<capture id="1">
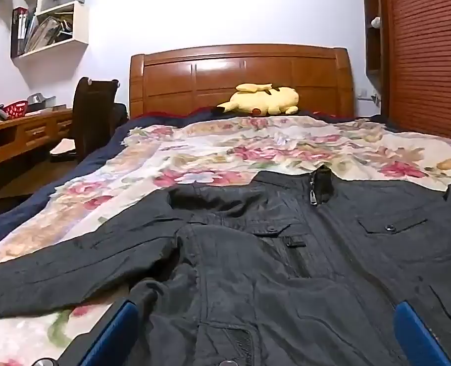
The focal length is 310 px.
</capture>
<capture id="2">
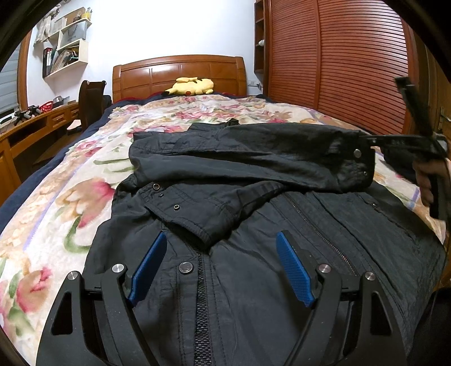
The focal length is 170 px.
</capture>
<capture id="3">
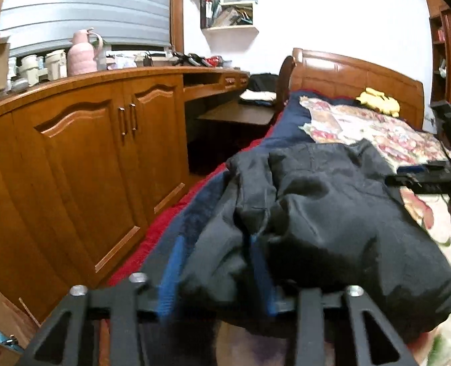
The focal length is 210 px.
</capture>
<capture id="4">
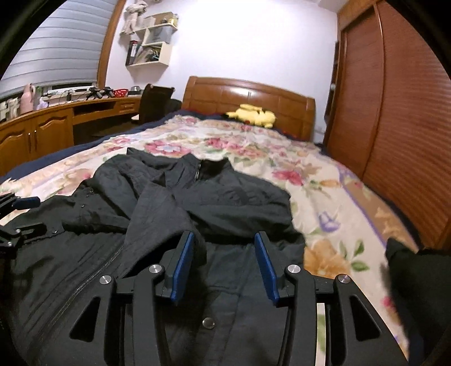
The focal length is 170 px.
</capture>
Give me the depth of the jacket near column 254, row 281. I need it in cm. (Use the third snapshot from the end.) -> It's 13cm away.
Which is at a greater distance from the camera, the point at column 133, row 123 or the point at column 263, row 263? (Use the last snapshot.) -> Probably the point at column 133, row 123.
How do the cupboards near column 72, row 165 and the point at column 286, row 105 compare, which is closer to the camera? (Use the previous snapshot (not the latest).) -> The cupboards near column 72, row 165 sits closer.
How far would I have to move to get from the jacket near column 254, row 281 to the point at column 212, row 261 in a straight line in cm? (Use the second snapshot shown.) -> It comes to 4cm.
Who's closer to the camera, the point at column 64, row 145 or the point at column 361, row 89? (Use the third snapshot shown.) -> The closer one is the point at column 64, row 145.
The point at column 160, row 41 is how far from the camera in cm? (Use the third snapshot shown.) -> The camera is 125cm from the point at column 160, row 41.
